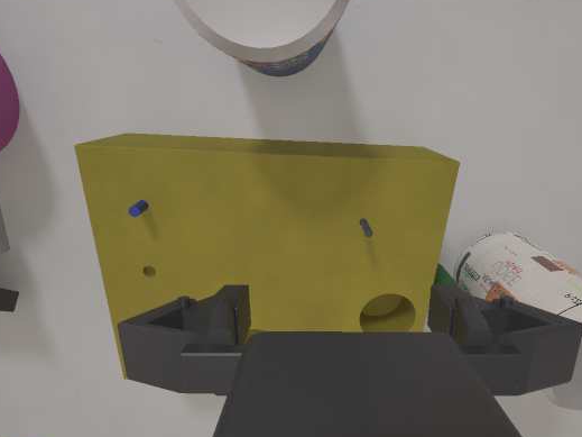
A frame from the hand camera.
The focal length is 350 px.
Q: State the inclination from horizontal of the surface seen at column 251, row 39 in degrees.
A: About 0°
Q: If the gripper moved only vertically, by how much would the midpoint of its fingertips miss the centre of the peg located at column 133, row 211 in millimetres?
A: About 111 millimetres
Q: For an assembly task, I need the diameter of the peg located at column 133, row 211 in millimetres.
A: About 6 millimetres
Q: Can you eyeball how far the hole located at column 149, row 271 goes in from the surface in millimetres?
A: About 5 millimetres
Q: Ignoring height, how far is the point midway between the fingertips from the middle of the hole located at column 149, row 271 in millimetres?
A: About 111 millimetres
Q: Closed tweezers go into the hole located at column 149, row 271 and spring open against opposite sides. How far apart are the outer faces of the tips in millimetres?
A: About 8 millimetres
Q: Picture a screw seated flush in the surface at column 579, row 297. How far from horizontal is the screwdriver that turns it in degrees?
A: About 0°
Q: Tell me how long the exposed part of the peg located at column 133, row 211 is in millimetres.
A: About 12 millimetres
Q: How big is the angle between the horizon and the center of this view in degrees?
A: About 71°
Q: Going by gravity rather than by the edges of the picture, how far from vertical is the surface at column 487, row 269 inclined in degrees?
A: About 0°
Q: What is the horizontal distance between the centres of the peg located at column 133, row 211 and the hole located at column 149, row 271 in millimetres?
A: About 43 millimetres
